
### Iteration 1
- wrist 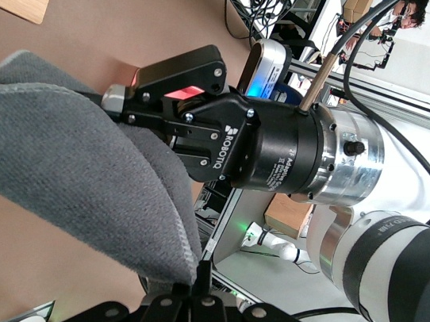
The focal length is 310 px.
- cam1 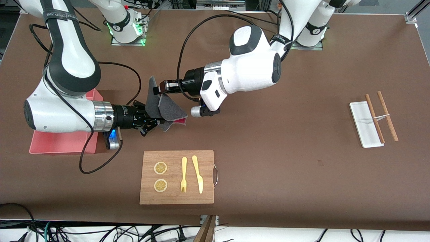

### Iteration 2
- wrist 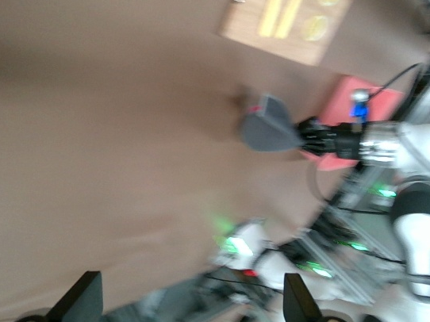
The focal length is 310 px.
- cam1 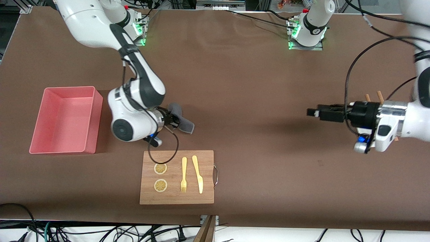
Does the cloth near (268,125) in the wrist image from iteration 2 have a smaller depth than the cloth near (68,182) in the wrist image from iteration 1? Nope
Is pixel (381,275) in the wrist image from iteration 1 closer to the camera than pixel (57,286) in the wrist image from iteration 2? Yep
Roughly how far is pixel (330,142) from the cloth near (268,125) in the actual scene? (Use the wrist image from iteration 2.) Around 0.142 m
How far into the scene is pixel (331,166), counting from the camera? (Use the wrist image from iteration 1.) Around 0.249 m
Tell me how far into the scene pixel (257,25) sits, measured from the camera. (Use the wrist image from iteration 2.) Around 0.597 m
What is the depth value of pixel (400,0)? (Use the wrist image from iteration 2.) Around 0.912 m
